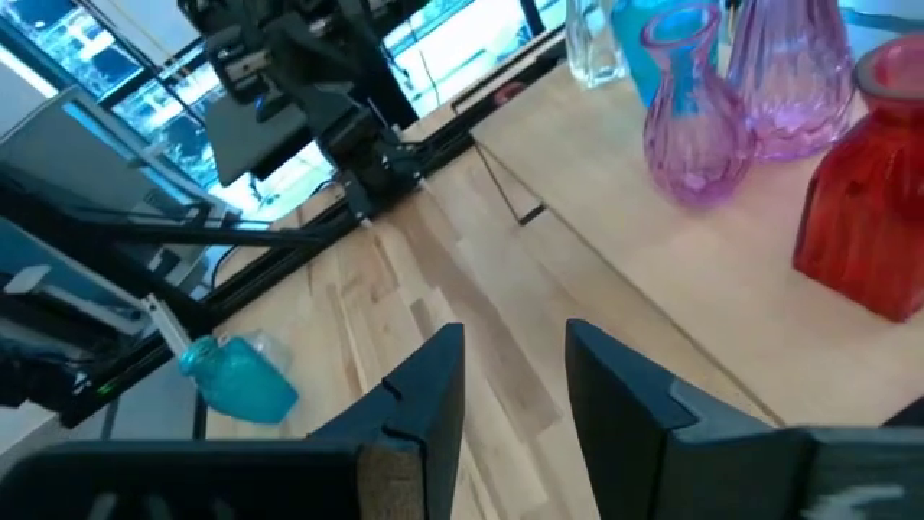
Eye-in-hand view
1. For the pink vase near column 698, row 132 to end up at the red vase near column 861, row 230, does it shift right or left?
right
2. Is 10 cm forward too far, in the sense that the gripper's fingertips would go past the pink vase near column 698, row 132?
no
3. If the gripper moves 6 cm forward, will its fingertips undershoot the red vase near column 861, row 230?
yes
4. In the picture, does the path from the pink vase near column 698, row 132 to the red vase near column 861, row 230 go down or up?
down
